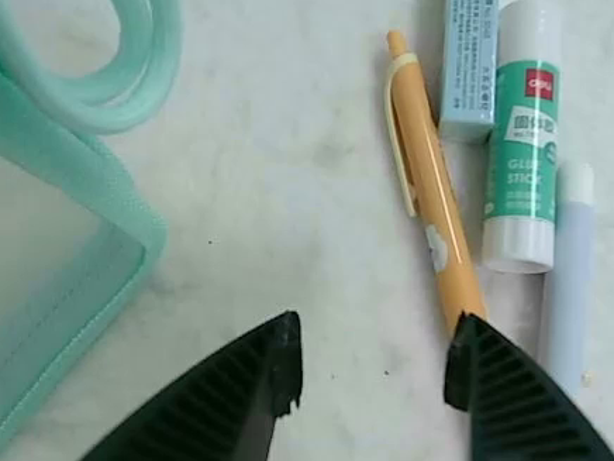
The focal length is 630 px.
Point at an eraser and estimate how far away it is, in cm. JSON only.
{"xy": [471, 40], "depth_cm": 19.1}
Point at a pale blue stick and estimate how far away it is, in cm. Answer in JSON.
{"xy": [568, 278], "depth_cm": 18.0}
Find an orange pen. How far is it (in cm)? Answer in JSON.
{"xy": [433, 214], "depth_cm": 18.6}
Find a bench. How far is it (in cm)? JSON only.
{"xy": [292, 79], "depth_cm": 20.3}
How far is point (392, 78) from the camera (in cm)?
19.8
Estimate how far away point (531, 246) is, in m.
0.174
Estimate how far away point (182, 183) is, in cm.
19.4
